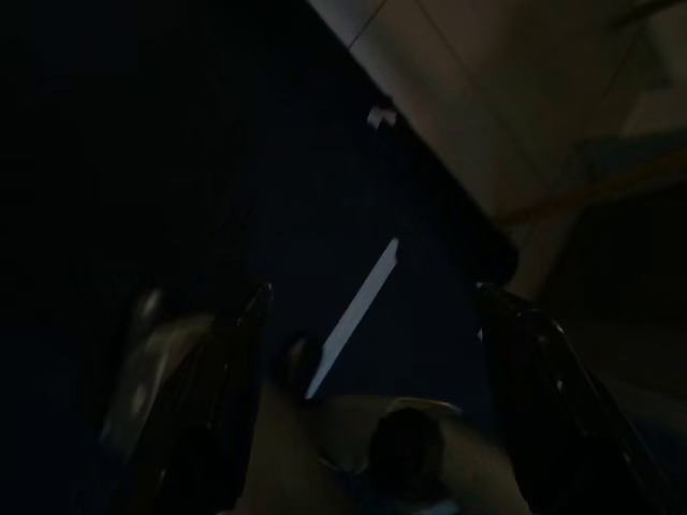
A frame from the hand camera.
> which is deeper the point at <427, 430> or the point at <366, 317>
That would be the point at <366, 317>.
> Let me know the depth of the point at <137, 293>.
Around 57.3 centimeters.
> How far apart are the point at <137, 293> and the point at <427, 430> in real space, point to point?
41.0 centimeters
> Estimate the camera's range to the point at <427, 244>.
Somewhere near 85.3 centimeters.
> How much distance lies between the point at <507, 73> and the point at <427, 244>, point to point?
That's roughly 43.2 centimeters.
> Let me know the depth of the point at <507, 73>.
The depth is 94.6 centimeters.
